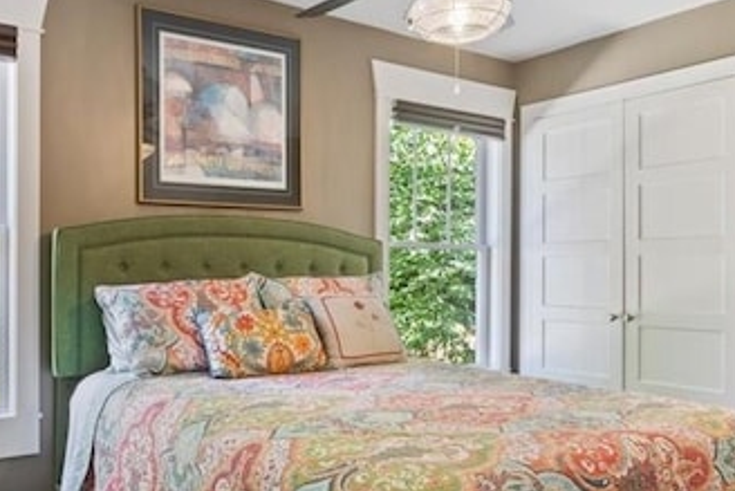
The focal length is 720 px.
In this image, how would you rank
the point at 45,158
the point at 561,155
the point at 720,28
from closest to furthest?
1. the point at 45,158
2. the point at 720,28
3. the point at 561,155

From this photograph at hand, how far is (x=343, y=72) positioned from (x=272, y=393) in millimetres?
2282

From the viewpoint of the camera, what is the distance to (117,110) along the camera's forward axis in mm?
3243

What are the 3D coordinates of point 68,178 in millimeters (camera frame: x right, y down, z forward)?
(-1306, -290, 3095)

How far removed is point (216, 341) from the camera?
2716mm

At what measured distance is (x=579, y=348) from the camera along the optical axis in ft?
14.5

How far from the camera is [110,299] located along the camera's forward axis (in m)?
2.88

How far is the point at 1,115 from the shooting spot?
9.74ft

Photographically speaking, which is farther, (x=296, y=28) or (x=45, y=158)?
(x=296, y=28)

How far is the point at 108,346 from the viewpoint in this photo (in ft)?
9.66

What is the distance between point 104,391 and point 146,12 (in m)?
1.77

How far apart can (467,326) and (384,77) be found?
1.66m

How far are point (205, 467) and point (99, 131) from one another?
76.2 inches

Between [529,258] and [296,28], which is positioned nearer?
[296,28]

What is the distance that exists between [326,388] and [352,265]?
62.3 inches

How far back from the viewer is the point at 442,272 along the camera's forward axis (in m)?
4.59

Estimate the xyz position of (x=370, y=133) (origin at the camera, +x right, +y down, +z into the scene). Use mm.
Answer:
(9, -624, 4140)

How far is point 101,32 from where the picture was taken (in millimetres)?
3221

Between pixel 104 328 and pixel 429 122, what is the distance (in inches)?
91.0

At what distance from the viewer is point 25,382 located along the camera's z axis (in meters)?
2.90

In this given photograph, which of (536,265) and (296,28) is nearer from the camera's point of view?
(296,28)

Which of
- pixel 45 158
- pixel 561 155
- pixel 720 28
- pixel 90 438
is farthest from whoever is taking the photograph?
pixel 561 155

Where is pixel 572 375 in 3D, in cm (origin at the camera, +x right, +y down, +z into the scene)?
(124, 80, 446)
